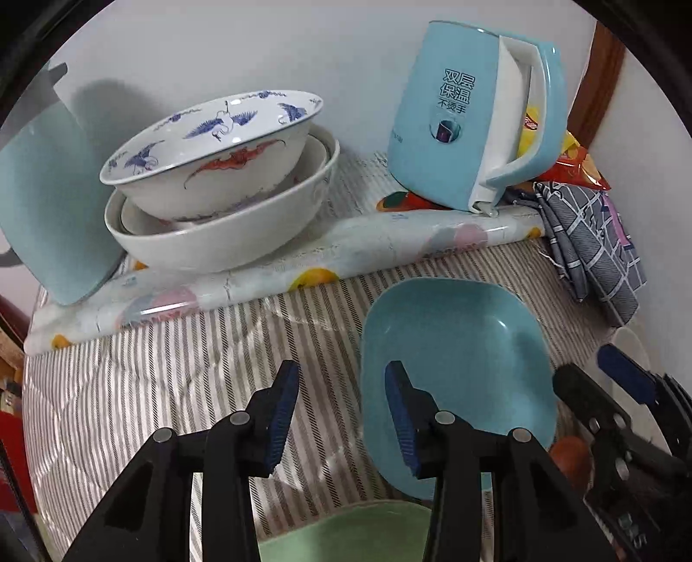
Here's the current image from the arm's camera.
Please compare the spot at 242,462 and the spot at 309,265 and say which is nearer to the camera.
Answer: The spot at 242,462
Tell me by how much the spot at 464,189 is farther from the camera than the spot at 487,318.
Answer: ~4.1cm
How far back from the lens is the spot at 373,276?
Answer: ~20.7cm
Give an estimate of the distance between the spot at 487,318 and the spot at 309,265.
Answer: ~13.9cm
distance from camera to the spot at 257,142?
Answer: ~11.7cm
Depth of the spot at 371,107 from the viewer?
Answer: ~26.7cm
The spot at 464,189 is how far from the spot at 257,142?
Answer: ~19.6cm
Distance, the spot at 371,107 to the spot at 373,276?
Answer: ~22.9cm
